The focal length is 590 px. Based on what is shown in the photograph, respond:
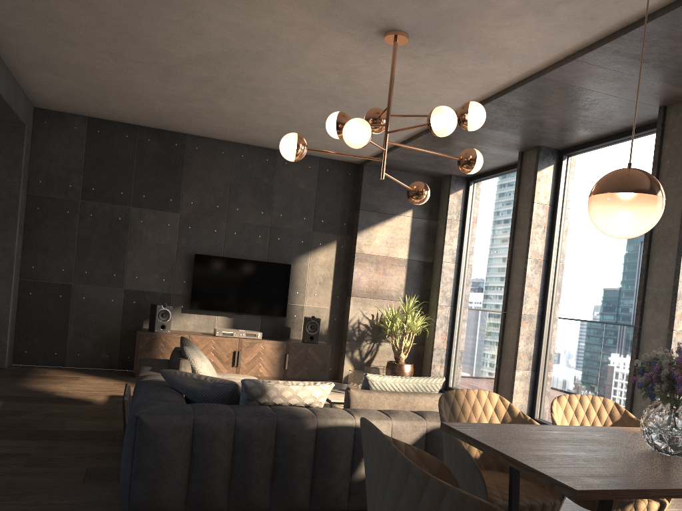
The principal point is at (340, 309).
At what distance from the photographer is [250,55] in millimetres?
4709

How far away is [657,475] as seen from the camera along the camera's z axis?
5.95 ft

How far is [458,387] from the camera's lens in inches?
315

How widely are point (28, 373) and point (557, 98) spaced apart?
238 inches

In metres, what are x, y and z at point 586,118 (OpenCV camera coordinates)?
(2.20, -1.71, 5.26)

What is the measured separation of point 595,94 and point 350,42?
201 centimetres

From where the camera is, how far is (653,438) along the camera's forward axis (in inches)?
83.1

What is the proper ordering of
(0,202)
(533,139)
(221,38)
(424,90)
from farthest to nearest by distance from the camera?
(0,202)
(533,139)
(424,90)
(221,38)

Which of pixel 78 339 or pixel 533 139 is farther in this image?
pixel 78 339

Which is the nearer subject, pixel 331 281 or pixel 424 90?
pixel 424 90

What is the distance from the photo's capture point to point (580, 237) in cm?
599

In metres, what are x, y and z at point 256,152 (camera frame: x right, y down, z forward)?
(-1.12, -2.07, 7.74)

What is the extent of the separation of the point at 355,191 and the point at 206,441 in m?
5.88

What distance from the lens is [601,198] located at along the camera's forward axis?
1959mm

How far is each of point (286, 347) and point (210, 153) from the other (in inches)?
106

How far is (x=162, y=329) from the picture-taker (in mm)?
7045

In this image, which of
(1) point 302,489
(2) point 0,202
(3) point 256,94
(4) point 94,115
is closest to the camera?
(1) point 302,489

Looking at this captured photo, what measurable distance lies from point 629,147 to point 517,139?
3.56 feet

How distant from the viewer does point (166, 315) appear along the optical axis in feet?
23.2

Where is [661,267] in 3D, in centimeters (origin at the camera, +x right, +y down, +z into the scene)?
(255, -34, 469)

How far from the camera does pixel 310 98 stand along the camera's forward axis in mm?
5623

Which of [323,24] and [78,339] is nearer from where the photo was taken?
[323,24]

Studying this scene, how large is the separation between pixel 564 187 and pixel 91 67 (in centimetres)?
484
